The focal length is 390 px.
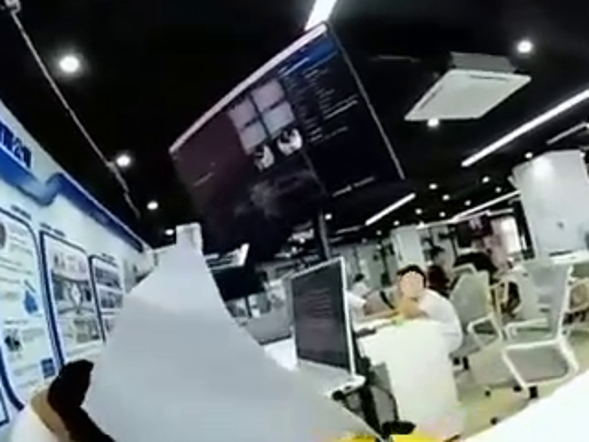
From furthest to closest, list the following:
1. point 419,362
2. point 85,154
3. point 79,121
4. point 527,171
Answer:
1. point 527,171
2. point 85,154
3. point 79,121
4. point 419,362

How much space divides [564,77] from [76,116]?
194.31 inches

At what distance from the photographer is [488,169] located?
4.77 metres

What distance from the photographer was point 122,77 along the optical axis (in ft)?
8.93

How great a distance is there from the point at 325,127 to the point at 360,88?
0.11 meters

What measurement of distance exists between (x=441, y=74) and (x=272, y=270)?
2.93 meters

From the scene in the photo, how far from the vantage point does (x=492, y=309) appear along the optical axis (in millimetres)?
2625

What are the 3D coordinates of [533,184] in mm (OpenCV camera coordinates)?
(3137, -570, 4448)

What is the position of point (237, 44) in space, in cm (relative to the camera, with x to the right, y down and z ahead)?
(-48.2, -132.0, 269.3)

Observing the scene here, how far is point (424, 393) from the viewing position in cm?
202.9

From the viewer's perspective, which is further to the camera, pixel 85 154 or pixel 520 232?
pixel 520 232

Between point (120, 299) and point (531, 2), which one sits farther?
point (120, 299)

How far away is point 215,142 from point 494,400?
2531mm

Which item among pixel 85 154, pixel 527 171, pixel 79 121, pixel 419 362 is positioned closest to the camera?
pixel 419 362

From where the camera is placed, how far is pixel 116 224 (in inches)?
180.26

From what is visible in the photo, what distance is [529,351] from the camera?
1.58 metres

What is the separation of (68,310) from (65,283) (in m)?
0.21

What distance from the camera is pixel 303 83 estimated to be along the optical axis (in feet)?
2.52

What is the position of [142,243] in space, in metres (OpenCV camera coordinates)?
(-2.373, 0.280, 5.655)

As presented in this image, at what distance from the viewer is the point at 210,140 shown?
38.16 inches

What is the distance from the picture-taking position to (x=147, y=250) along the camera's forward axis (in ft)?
16.65

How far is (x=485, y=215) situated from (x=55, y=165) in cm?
494.0

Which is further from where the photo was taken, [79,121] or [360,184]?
[79,121]
